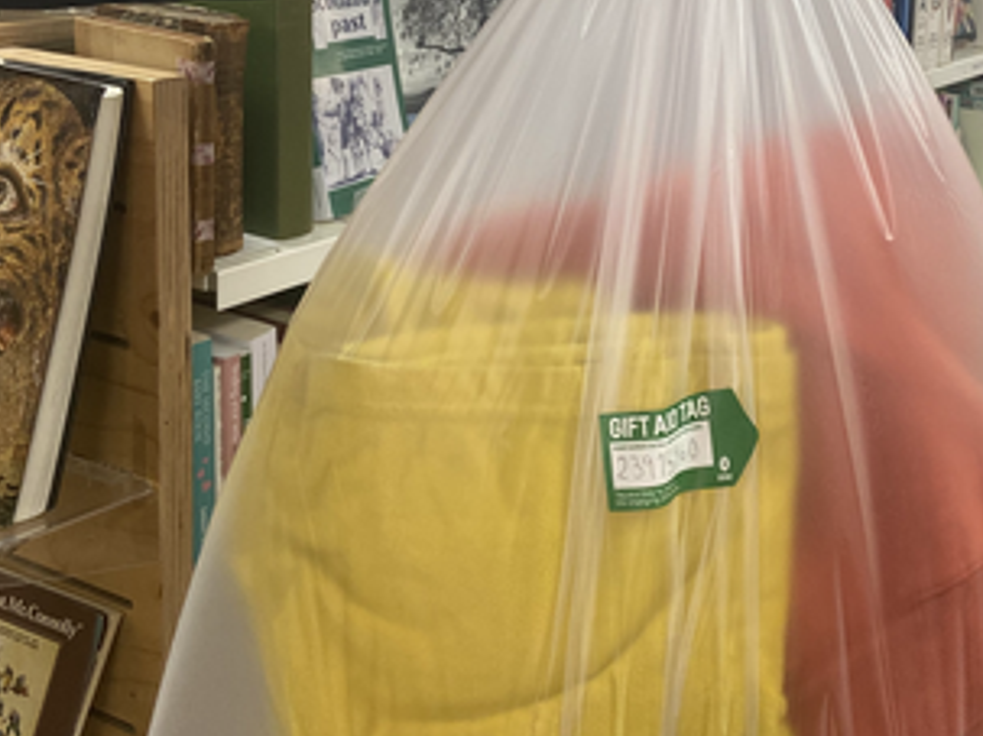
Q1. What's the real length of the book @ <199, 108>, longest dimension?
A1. 0.21m

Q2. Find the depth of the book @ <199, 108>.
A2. 1.79m

